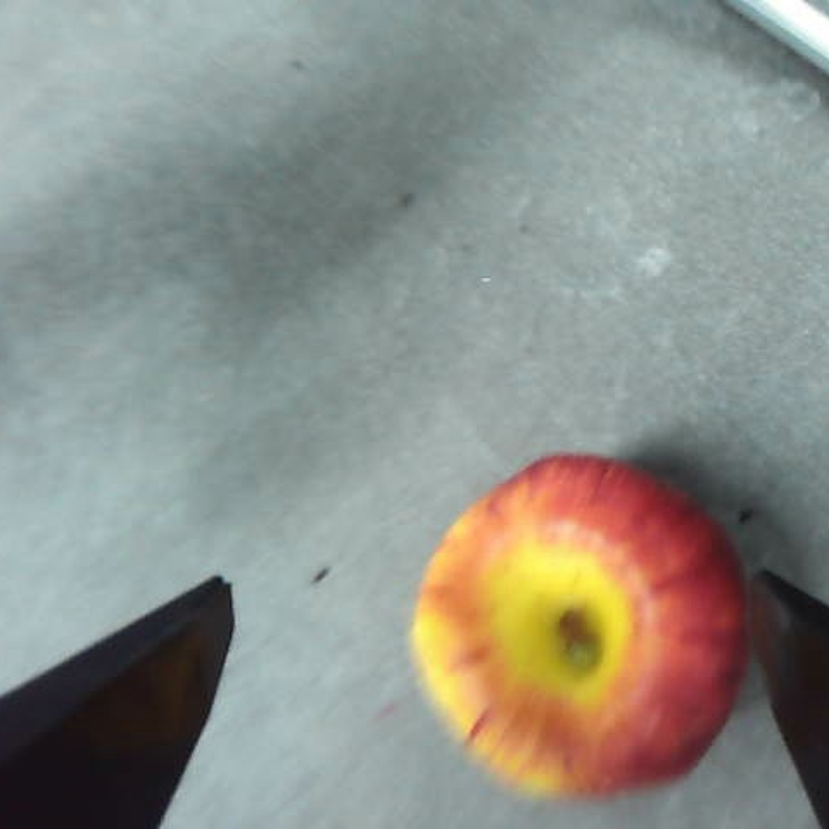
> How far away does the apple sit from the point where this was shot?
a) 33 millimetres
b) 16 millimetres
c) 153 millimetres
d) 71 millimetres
c)
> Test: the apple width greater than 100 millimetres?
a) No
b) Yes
a)
